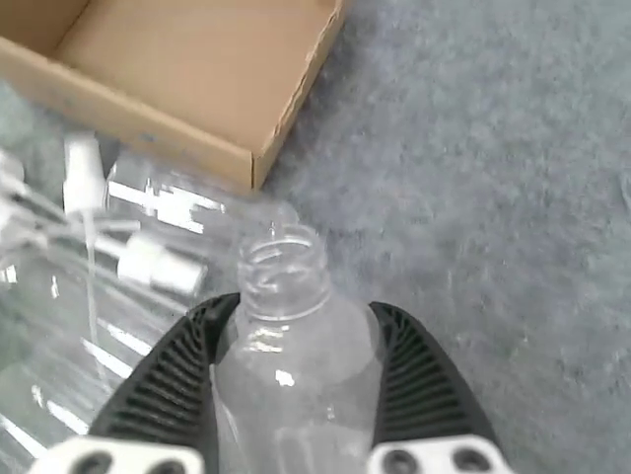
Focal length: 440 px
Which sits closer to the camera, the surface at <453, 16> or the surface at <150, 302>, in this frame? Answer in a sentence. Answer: The surface at <150, 302> is the nearer one.
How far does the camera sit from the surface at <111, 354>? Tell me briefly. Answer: 25.9 cm from the camera.
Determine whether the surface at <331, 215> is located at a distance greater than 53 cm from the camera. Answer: no
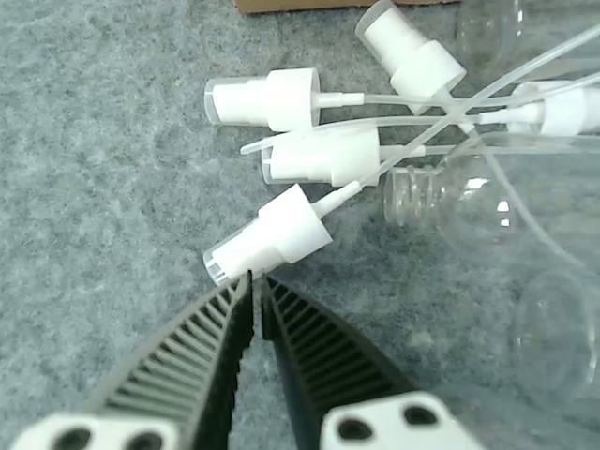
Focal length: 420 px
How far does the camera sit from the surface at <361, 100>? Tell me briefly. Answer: 14.6 cm from the camera.
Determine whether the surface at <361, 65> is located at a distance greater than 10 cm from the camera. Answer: yes
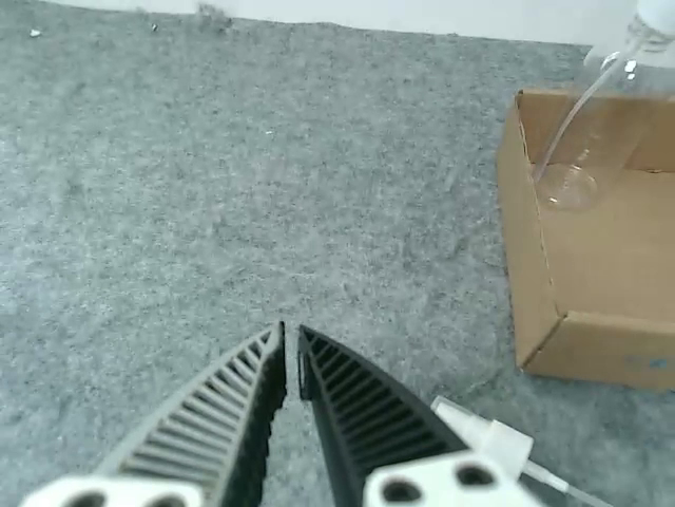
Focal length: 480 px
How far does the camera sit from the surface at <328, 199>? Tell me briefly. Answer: 30.1 cm from the camera.
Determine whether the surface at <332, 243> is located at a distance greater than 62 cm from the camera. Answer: no
